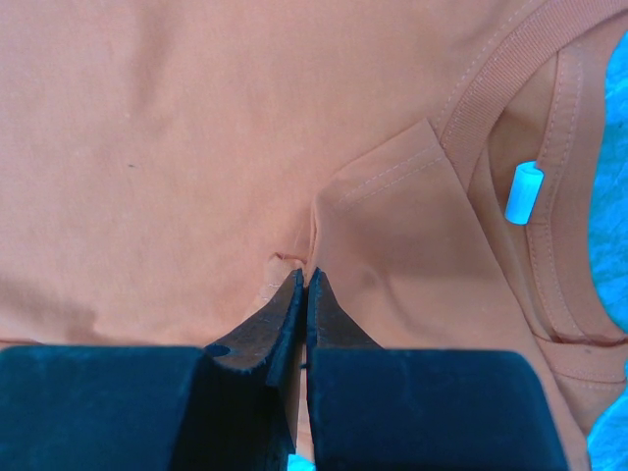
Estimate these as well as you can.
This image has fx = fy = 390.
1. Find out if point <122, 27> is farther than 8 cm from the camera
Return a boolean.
true
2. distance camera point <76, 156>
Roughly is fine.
18 cm
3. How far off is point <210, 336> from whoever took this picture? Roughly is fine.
21 cm
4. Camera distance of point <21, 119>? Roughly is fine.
18 cm
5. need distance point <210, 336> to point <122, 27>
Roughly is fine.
15 cm
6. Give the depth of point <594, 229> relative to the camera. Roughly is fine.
19 cm
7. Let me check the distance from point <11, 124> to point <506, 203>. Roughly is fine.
24 cm
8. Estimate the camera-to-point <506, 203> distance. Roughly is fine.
19 cm
